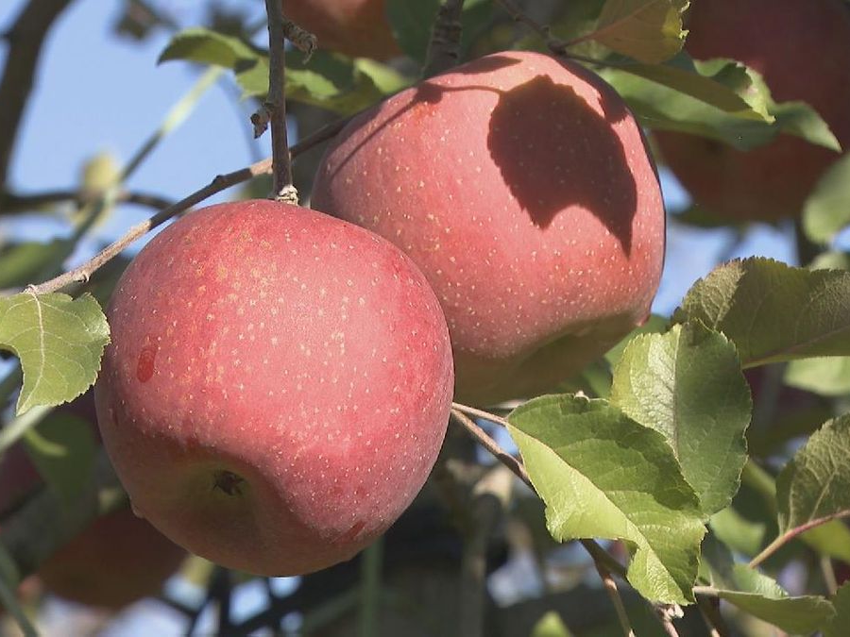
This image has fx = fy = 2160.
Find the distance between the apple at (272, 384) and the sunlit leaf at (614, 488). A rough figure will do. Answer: ~0.09 meters
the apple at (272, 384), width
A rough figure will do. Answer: It's about 0.08 meters across.
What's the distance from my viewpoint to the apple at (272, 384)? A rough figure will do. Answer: Looks like 0.47 meters.
